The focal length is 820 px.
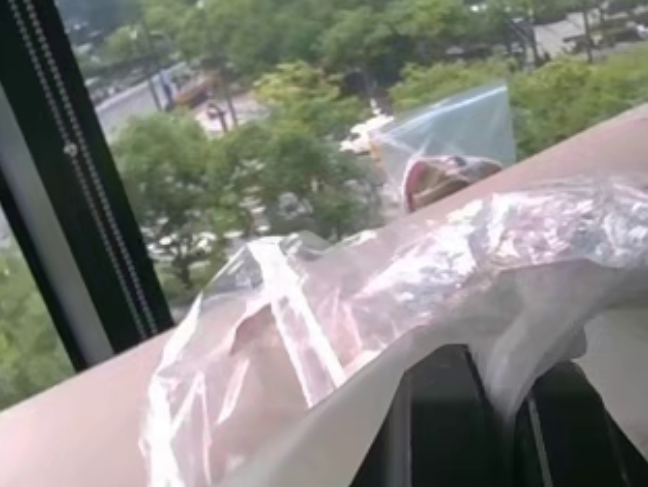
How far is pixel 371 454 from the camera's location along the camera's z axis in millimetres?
77

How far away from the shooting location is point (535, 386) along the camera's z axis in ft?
0.253

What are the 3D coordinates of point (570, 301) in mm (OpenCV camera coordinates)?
(27, 6, 86)

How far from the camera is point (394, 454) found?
73mm

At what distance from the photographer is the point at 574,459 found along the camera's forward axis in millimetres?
67

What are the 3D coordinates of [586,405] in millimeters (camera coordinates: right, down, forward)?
(24, 15, 73)

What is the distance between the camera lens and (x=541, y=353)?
8.1 cm

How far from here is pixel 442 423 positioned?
0.075 m

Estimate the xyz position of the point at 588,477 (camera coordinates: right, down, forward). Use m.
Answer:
(0.022, 0.020, 0.066)

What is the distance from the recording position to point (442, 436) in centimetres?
7.3

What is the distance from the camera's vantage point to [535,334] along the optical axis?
3.28 inches

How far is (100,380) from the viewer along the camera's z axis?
0.512m
